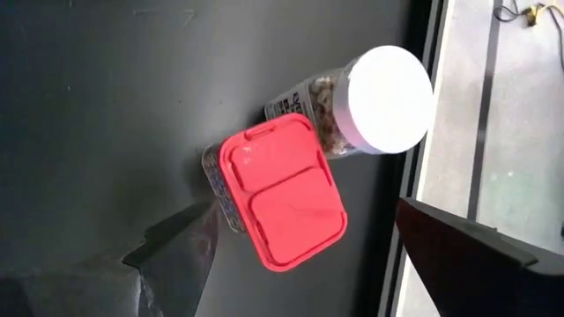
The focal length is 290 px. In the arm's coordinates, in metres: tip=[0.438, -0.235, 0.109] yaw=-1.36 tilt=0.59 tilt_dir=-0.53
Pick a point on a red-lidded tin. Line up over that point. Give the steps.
Red-lidded tin: at (282, 202)
Where the gripper would land: (288, 204)
Gap right in the picture ≈ -0.003 m
Gap up in the picture ≈ 0.001 m
Picture right, in the arm's axes = (cos(yaw), sin(yaw)) = (cos(-1.36), sin(-1.36)) = (0.209, -0.978)
Picture up, in the arm's axes = (-sin(yaw), cos(yaw)) = (0.978, 0.209)
Move = gap right · picture right + gap up · picture up = -0.003 · (0.209, -0.978) + 0.001 · (0.978, 0.209) = (0.000, 0.003) m
Goal = tip + move = (0.438, -0.235) + (0.000, 0.003) = (0.438, -0.232) m
Distance to move = √(0.000² + 0.003²) = 0.003 m
Already lined up (within 0.02 m)? 0.003 < 0.02, so yes
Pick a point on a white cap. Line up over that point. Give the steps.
White cap: at (388, 99)
Where the gripper would land: (288, 204)
Gap right in the picture ≈ 0.030 m
Gap up in the picture ≈ 0.046 m
Picture right, in the arm's axes = (cos(yaw), sin(yaw)) = (cos(-1.36), sin(-1.36)) = (0.209, -0.978)
Picture up, in the arm's axes = (-sin(yaw), cos(yaw)) = (0.978, 0.209)
Move = gap right · picture right + gap up · picture up = 0.030 · (0.209, -0.978) + 0.046 · (0.978, 0.209) = (0.051, -0.020) m
Goal = tip + move = (0.438, -0.235) + (0.051, -0.020) = (0.489, -0.255) m
Distance to move = √(0.051² + (-0.020)²) = 0.055 m
Already lined up (within 0.02 m)? 0.055 ≥ 0.02, so no
